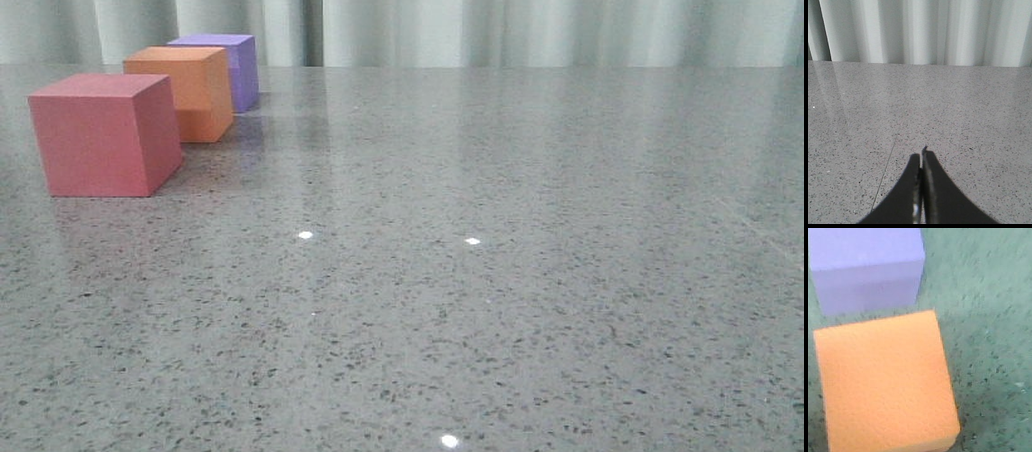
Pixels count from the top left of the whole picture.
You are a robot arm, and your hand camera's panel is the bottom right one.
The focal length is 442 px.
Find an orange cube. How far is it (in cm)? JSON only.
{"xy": [885, 390], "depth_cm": 18.3}
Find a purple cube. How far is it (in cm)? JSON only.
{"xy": [863, 233], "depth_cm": 21.7}
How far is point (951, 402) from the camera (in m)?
0.182
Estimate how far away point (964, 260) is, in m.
0.280
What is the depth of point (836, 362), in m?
0.187
